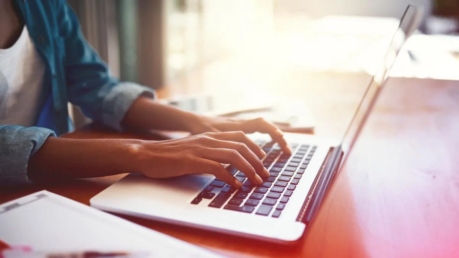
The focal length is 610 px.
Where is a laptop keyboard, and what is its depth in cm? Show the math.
Location: (270, 186)
Edges: (192, 203), (316, 147)
Size in pixels = sqrt((316 - 192)^2 + (203 - 147)^2) = 136 px
Actual size ≈ 16.5 cm
Distance = focal length * actual size / size in pixels = 610 * 16.5 / 136 = 74.0 cm
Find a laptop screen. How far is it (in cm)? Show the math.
Location: (380, 77)
Edges: (342, 163), (416, 7)
Size in pixels = sqrt((416 - 342)^2 + (163 - 7)^2) = 173 px
Actual size ≈ 25.3 cm
Distance = focal length * actual size / size in pixels = 610 * 25.3 / 173 = 89.2 cm
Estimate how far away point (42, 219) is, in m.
0.641
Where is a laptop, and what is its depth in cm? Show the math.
Location: (264, 200)
Edges: (94, 207), (418, 23)
Size in pixels = sqrt((418 - 94)^2 + (207 - 23)^2) = 373 px
Actual size ≈ 43.9 cm
Distance = focal length * actual size / size in pixels = 610 * 43.9 / 373 = 71.8 cm
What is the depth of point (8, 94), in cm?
99.3
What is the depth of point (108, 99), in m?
1.039
